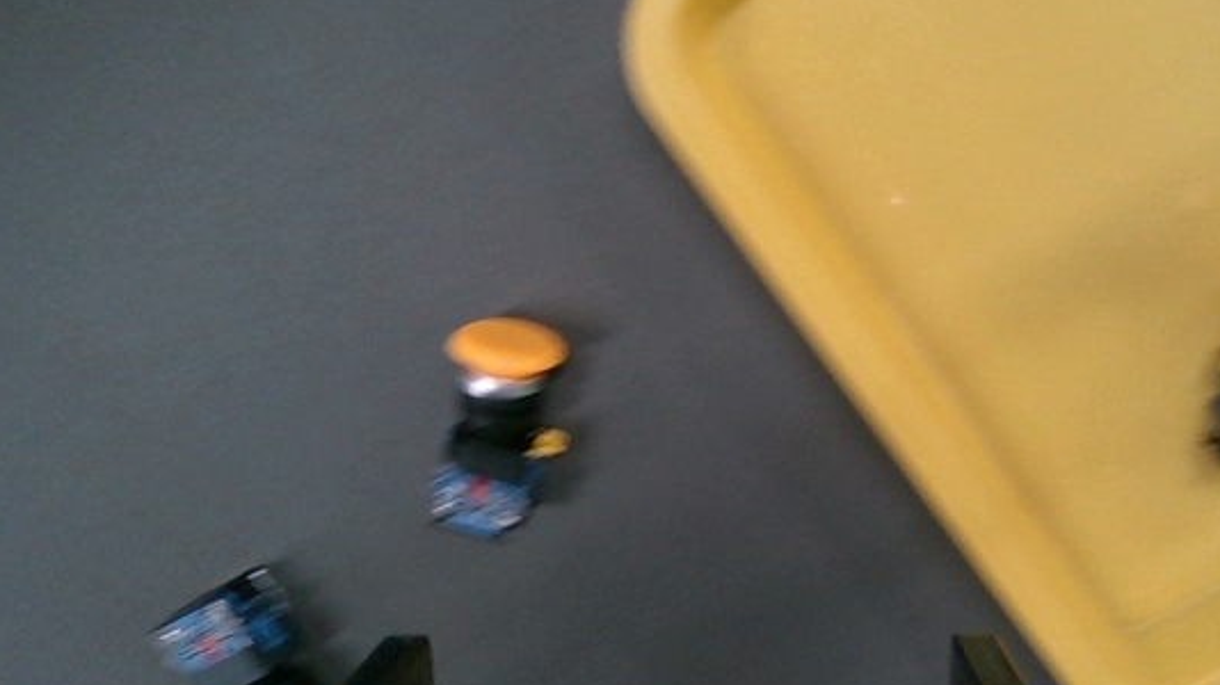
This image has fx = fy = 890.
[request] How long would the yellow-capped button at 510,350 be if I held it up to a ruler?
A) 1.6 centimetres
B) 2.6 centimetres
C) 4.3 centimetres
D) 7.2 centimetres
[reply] C) 4.3 centimetres
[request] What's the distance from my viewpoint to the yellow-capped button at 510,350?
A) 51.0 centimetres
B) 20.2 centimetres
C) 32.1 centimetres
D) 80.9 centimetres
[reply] C) 32.1 centimetres
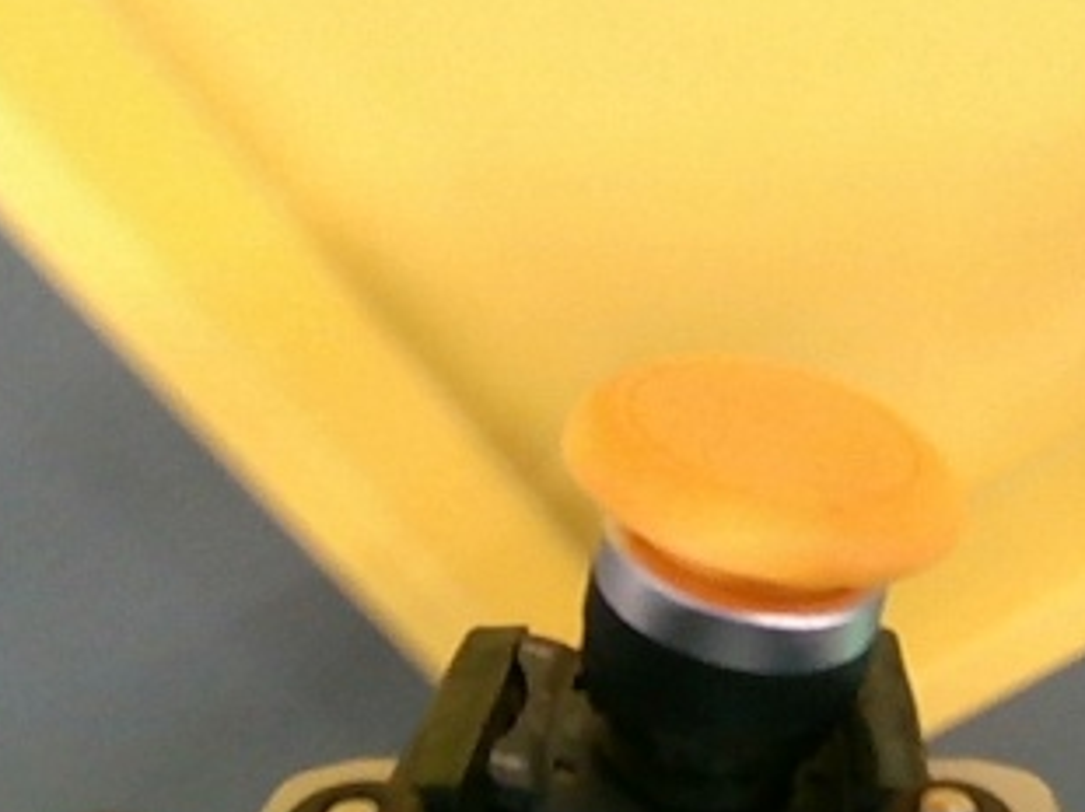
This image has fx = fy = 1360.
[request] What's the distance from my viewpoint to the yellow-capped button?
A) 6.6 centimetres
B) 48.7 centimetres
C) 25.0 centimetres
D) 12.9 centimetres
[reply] D) 12.9 centimetres
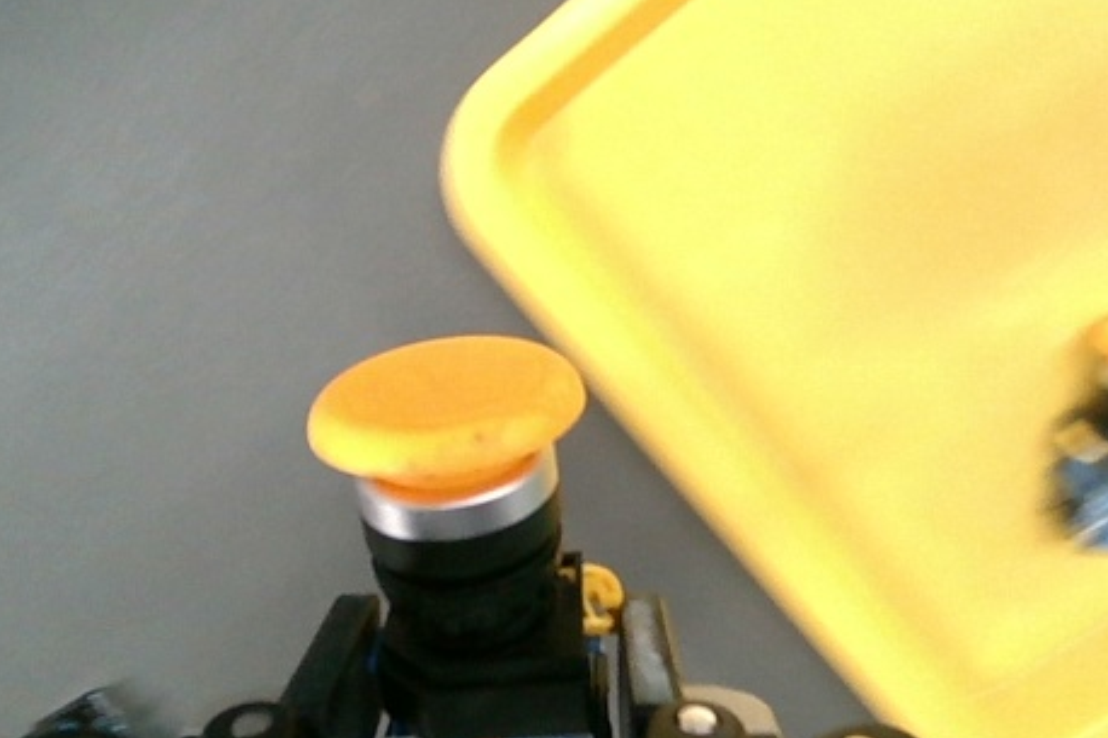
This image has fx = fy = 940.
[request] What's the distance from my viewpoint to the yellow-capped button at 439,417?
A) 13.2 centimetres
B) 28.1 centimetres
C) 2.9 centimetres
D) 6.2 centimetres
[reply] A) 13.2 centimetres
